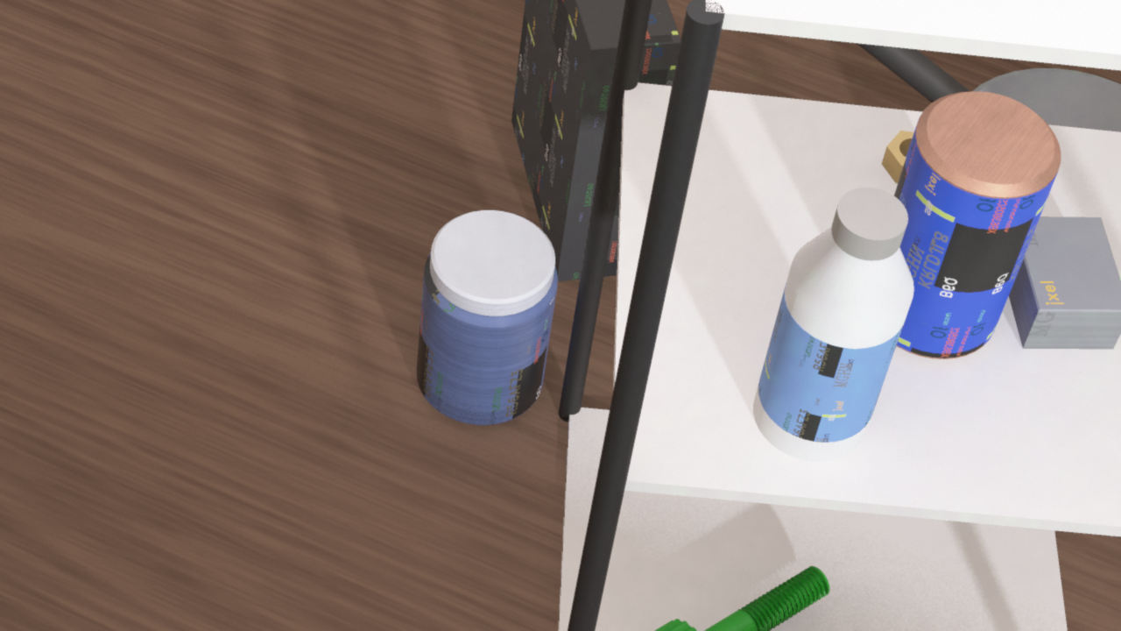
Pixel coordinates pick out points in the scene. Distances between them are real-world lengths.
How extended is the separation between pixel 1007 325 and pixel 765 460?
0.15 metres

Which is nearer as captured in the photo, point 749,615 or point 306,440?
point 749,615

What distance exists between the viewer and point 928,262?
989 mm

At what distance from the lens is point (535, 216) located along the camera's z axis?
146.8 centimetres

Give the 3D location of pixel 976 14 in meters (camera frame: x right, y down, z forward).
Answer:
(0.149, -0.108, 0.772)

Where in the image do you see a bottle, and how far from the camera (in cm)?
[836, 330], 92.2 cm

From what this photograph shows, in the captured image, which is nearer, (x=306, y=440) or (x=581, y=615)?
(x=581, y=615)

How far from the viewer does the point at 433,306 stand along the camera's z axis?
1.28m

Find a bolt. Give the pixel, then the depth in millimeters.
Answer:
[770, 605], 1240 millimeters

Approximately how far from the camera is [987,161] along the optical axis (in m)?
0.95

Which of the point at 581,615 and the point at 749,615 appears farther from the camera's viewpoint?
the point at 749,615

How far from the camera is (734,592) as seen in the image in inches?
50.40

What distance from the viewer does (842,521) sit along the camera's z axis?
1.32 metres

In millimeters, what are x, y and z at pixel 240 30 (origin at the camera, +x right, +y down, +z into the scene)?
(-231, -206, 1556)

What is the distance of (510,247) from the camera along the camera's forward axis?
4.217 feet

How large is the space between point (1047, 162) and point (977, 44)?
0.680 feet

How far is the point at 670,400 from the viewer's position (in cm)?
100.7

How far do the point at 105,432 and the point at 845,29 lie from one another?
2.279 feet

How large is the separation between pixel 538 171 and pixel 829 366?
1.781ft
